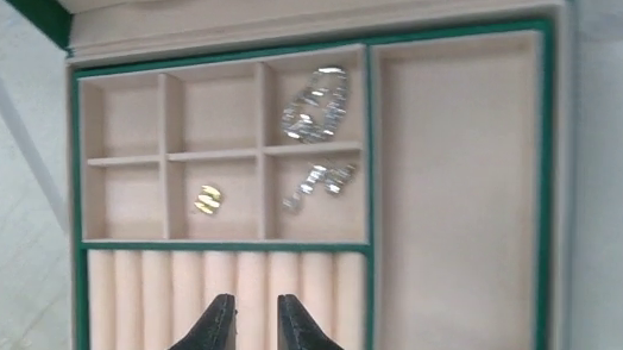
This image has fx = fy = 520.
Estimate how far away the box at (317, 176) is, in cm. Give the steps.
Actual size ≈ 22.1 cm
Edges: (71, 176), (567, 176)
Size in the image = 567 - 71 = 496 px
Depth = focal length · actual size / size in the image = 520 · 22.1 / 496 = 23.2 cm
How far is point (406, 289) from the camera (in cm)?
22.9
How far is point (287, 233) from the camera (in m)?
0.244
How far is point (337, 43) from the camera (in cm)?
21.7
